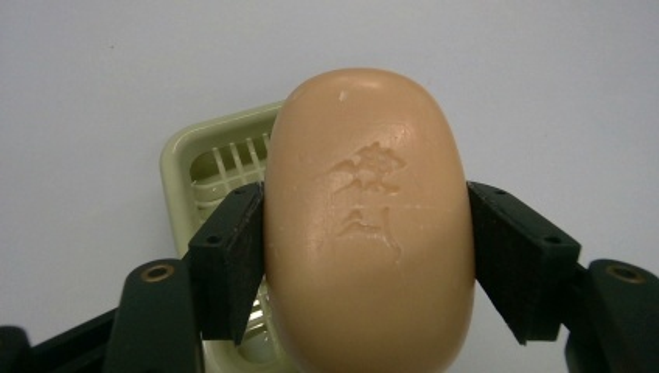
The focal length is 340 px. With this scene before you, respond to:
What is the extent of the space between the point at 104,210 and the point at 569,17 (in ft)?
1.165

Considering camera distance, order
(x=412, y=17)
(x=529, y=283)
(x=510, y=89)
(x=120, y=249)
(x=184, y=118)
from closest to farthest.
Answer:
(x=529, y=283), (x=120, y=249), (x=184, y=118), (x=510, y=89), (x=412, y=17)

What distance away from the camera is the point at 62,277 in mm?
159

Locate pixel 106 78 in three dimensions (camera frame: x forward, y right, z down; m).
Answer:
(0.213, -0.142, -0.069)

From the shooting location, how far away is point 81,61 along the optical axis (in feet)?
0.714

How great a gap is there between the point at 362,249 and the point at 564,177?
0.607 ft

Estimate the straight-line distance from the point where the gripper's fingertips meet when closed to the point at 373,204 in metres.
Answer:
0.037

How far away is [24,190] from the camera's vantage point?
177 mm

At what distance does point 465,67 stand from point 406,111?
181mm

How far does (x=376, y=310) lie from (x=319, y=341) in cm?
1.5

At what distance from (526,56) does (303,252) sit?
25.0 cm

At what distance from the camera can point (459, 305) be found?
78 mm

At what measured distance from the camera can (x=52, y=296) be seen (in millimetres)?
155

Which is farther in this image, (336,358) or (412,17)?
(412,17)

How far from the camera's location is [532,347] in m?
0.157

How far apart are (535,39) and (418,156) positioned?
0.242 m

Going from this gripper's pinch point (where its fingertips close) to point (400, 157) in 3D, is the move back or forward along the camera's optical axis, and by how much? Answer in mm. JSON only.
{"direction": "back", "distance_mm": 33}

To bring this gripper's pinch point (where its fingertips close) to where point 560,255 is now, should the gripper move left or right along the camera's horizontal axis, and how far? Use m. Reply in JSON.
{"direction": "right", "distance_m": 0.035}

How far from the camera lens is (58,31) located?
227mm

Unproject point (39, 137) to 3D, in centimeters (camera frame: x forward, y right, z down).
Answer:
(19.1, -16.6, -2.8)

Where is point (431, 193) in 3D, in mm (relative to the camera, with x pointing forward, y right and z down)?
(80, 24, 2)

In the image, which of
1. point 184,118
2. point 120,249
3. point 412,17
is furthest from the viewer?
point 412,17

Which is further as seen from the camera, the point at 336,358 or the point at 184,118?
the point at 184,118

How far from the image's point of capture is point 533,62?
9.54 inches

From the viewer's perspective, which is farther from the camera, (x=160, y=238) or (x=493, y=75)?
(x=493, y=75)

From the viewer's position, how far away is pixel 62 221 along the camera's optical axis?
171 millimetres

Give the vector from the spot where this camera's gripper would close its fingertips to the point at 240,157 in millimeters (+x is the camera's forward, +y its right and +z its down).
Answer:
(63, -56, -23)
